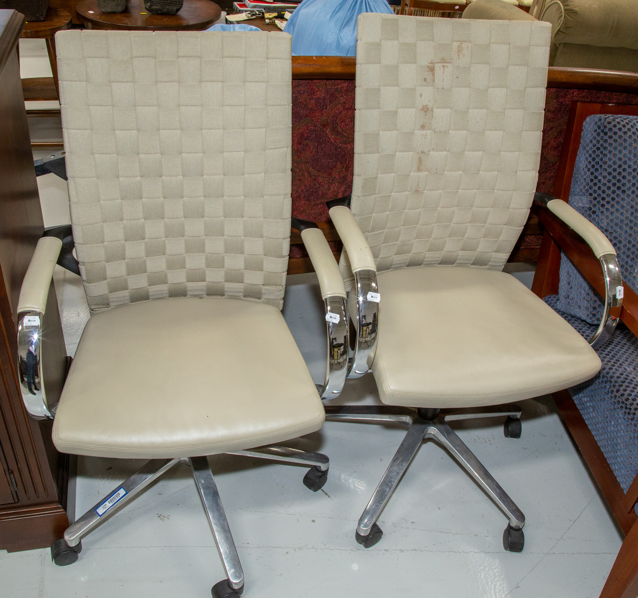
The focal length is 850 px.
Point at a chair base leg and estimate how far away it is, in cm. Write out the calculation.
Position in the image: (411, 449)
Edge pixels: (327, 418), (524, 517)
Span in the image = sqrt((524 - 327)^2 + (517 - 418)^2) = 220 px
True span: about 48.3 cm
Distance = focal length * true span / span in the image = 850 * 48.3 / 220 = 186.6 cm
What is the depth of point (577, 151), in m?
1.949
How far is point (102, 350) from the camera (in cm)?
160.4
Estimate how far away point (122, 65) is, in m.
1.568
